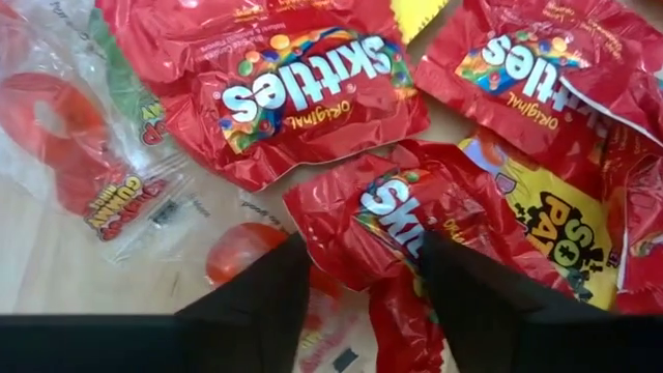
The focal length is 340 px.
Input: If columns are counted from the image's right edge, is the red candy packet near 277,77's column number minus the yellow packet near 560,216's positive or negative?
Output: positive
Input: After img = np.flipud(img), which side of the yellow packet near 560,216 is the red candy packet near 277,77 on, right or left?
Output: left
